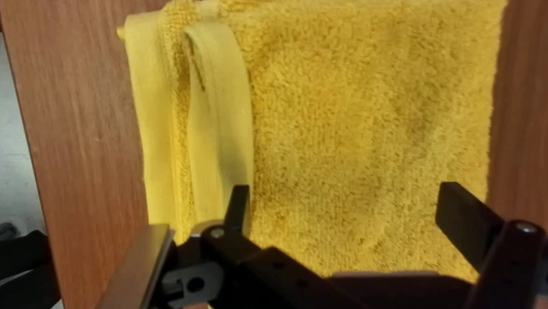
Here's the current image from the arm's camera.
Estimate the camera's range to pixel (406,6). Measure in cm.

16.8 cm

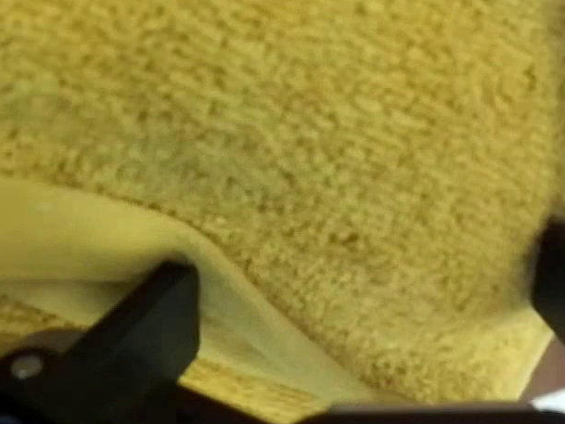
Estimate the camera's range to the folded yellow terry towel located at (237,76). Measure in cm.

12.8 cm

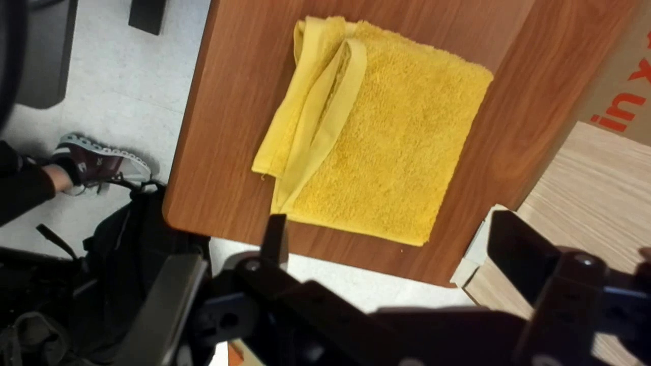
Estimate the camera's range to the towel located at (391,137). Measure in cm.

34.4 cm

